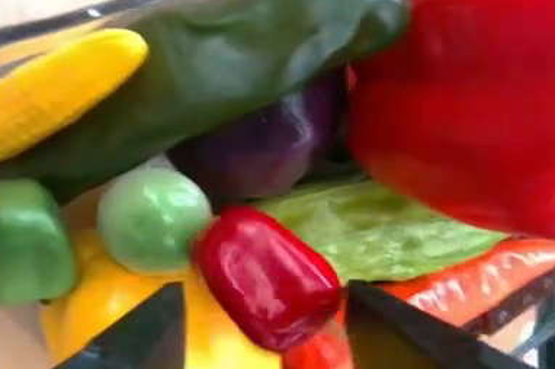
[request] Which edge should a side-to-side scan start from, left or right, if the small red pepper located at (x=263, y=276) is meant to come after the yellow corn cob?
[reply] left
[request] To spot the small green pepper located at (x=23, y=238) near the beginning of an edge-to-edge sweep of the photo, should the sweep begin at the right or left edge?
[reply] left
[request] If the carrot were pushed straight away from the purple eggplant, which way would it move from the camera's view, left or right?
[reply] right
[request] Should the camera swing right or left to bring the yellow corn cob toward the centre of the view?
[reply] left
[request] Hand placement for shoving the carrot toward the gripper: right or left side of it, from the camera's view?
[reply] right
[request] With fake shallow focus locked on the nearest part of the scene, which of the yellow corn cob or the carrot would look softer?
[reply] the carrot
